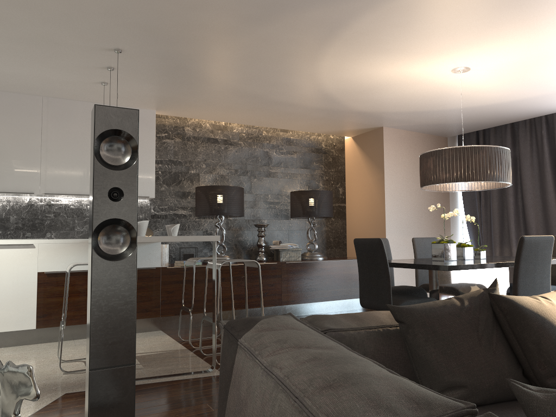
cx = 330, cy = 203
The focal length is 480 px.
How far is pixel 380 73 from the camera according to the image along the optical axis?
4473 mm

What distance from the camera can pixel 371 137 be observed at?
6.82 meters

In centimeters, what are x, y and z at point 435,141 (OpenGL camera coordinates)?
(158, 94, -720)

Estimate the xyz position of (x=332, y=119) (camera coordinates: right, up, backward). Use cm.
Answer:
(3, 109, -614)

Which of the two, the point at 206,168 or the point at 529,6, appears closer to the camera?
the point at 529,6

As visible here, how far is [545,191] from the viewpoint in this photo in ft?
20.8

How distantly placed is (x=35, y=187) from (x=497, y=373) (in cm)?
498

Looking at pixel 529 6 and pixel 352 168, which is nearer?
pixel 529 6

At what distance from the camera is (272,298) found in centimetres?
583

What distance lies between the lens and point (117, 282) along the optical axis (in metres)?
1.06

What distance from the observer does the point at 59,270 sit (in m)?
4.68

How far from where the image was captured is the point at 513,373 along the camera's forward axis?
1567mm

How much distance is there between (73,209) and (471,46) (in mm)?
4513

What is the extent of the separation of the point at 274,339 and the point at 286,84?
380 cm

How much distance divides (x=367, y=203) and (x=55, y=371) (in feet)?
14.3

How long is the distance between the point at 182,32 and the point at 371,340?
2.86 metres

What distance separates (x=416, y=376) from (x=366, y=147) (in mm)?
5542

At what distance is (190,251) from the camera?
6047 millimetres

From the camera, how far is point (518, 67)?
4.36 m

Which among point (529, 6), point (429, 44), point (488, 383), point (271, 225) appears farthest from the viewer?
point (271, 225)

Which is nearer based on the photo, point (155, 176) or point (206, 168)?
point (155, 176)

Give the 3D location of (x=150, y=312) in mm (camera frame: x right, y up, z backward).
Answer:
(-1917, -1158, -5088)

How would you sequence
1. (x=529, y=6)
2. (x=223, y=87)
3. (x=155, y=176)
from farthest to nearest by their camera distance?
(x=155, y=176) > (x=223, y=87) > (x=529, y=6)
